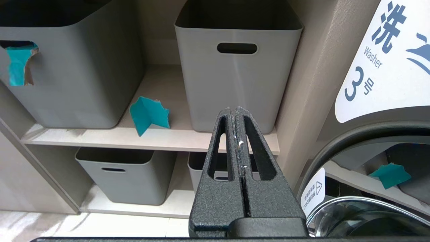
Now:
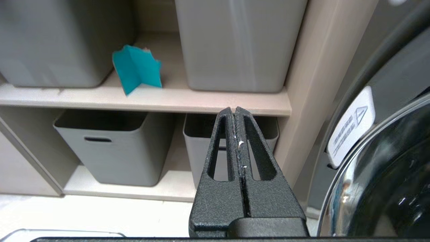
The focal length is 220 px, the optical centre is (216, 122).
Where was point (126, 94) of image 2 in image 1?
[139, 134]
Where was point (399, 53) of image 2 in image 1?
[339, 152]
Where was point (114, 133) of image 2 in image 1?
[127, 165]
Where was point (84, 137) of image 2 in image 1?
[102, 168]
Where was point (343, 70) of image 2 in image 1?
[316, 131]
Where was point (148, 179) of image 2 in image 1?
[155, 200]
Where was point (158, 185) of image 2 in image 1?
[164, 204]
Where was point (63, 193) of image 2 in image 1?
[80, 211]
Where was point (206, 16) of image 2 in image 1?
[207, 80]
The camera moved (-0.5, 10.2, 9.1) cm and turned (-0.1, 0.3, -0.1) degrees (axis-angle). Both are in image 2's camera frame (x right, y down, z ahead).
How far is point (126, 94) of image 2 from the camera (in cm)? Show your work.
Match in image 1: (139, 134)
Lens distortion: small
Without the rotation = (139, 134) rotated by (0.1, -0.3, 0.1) degrees = (138, 134)
Disparity in y = 134 - 94 = 40 px
Pixels from centre = 134 - 122 = 12 px
Depth = (focal length * move down - pixels from centre * move ahead) / disparity = (220 * 10.2 - 12 * 9.1) / 40 = (2244 - 109.2) / 40 = 2134.8 / 40 = 53.4 cm
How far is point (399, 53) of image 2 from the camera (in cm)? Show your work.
Match in image 1: (339, 152)
Lens distortion: small
Without the rotation = (339, 152) rotated by (0.1, -0.3, 0.1) degrees = (337, 152)
Disparity in y = 152 - 53 = 99 px
Pixels from centre = 152 - 122 = 30 px
Depth = (focal length * move down - pixels from centre * move ahead) / disparity = (220 * 10.2 - 30 * 9.1) / 99 = (2244 - 273) / 99 = 1971 / 99 = 19.9 cm
